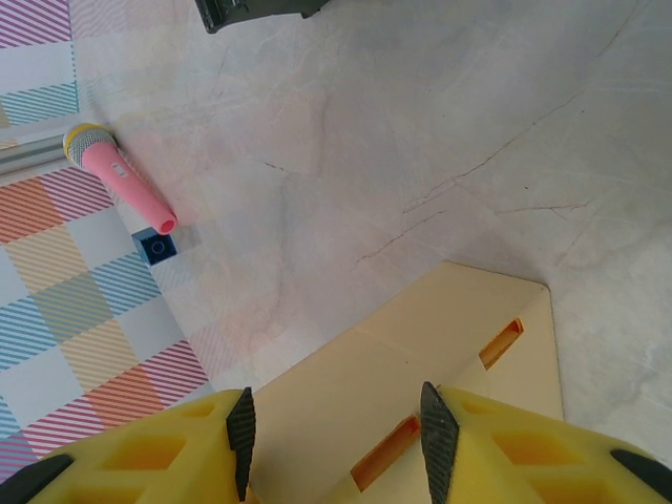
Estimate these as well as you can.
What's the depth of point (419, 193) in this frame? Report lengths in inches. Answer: Around 6.0 inches.
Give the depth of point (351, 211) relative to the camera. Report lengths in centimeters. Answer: Around 18.7 centimeters.
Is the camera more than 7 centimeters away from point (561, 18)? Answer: Yes.
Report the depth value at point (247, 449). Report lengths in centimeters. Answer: Around 8.6 centimeters.
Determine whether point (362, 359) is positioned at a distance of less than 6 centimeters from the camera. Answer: No.
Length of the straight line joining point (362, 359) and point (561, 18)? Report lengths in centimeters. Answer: Around 10.0 centimeters.
